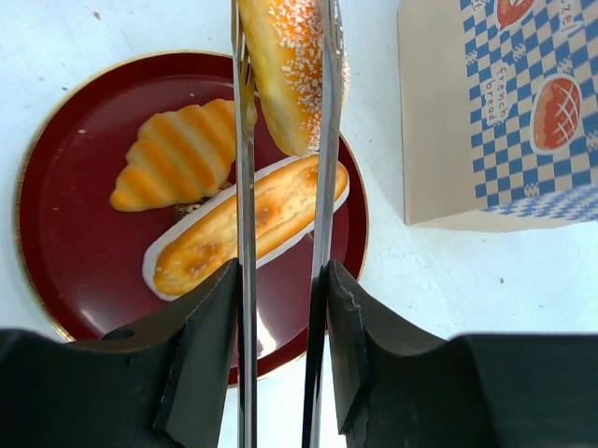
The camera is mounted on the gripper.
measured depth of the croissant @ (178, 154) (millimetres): 292
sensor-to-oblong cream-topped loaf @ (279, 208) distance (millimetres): 319
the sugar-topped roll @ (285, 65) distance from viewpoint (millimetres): 148
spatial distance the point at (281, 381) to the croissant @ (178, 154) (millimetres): 226
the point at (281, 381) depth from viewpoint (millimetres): 347
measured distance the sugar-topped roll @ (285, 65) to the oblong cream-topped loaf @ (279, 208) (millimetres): 178
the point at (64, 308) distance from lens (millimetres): 285
